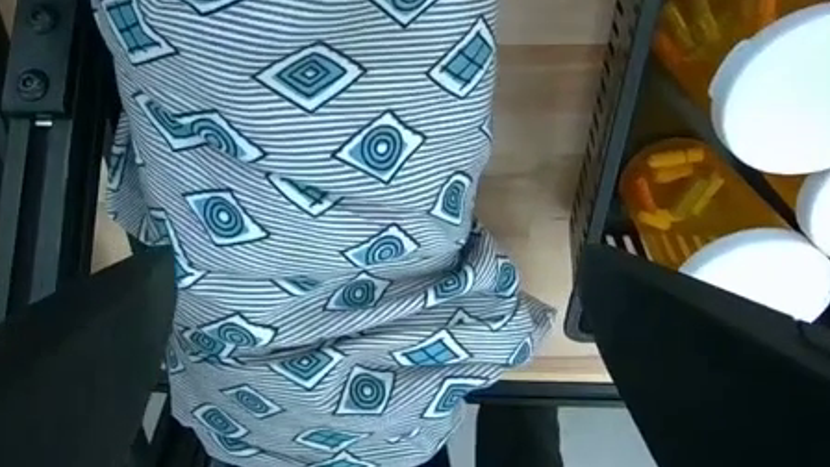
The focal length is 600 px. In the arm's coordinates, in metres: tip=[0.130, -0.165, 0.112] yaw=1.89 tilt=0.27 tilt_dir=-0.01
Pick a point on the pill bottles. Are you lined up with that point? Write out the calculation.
Pill bottles: at (803, 100)
Where the gripper would land: (385, 154)
Offset right in the image ≈ 0.100 m
Offset up in the image ≈ 0.008 m
Image right, in the arm's axes = (cos(yaw), sin(yaw)) = (cos(1.89), sin(1.89)) = (-0.314, 0.949)
Image up, in the arm's axes = (-sin(yaw), cos(yaw)) = (-0.949, -0.314)
Move = offset right · image right + offset up · image up = 0.100 · (-0.314, 0.949) + 0.008 · (-0.949, -0.314) = (-0.039, 0.092) m
Goal = tip + move = (0.130, -0.165) + (-0.039, 0.092) = (0.091, -0.073) m
Distance to move = √((-0.039)² + 0.092²) = 0.100 m
Lined up (within 0.02 m)? 0.100 ≥ 0.02, so no
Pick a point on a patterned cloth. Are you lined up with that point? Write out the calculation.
Patterned cloth: at (323, 100)
Where the gripper would land: (385, 154)
Offset right in the image ≈ -0.014 m
Offset up in the image ≈ 0.015 m
Image right, in the arm's axes = (cos(yaw), sin(yaw)) = (cos(1.89), sin(1.89)) = (-0.314, 0.949)
Image up, in the arm's axes = (-sin(yaw), cos(yaw)) = (-0.949, -0.314)
Move = offset right · image right + offset up · image up = -0.014 · (-0.314, 0.949) + 0.015 · (-0.949, -0.314) = (-0.010, -0.018) m
Goal = tip + move = (0.130, -0.165) + (-0.010, -0.018) = (0.120, -0.183) m
Distance to move = √((-0.010)² + (-0.018)²) = 0.021 m
Lined up (within 0.02 m)? 0.021 ≥ 0.02, so no
